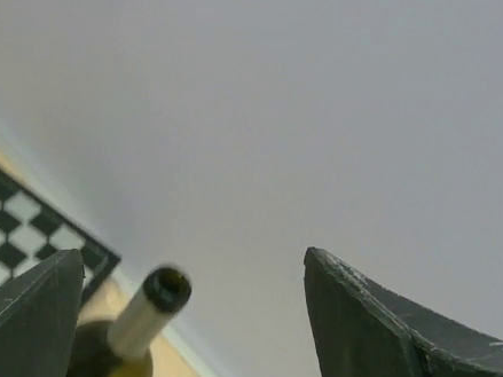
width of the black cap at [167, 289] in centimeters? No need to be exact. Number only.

3

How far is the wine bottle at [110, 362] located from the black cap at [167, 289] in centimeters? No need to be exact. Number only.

8

